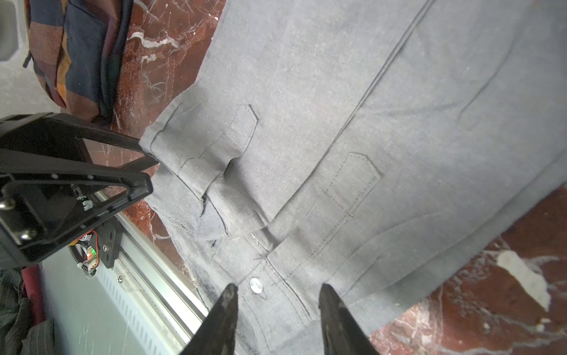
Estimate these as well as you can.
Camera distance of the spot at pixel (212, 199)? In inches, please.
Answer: Depth: 6.1 inches.
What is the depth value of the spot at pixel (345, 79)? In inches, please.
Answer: The spot at pixel (345, 79) sits about 5.0 inches away.
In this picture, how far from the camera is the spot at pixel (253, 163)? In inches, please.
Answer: Around 6.5 inches.
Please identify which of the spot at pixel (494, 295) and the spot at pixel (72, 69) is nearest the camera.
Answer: the spot at pixel (494, 295)
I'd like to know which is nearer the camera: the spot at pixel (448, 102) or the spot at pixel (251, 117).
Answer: The spot at pixel (448, 102), I think.
